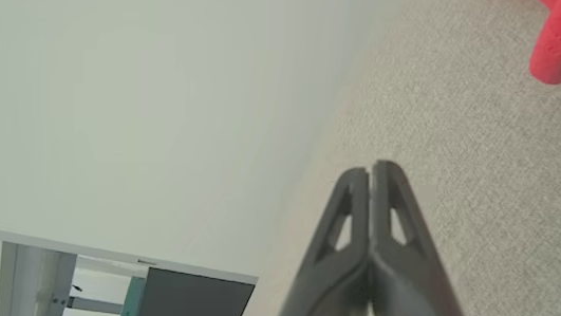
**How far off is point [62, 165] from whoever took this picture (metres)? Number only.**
0.855

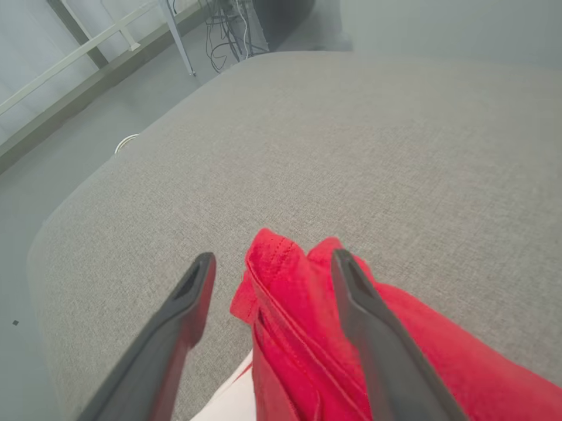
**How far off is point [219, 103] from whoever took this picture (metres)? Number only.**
0.400

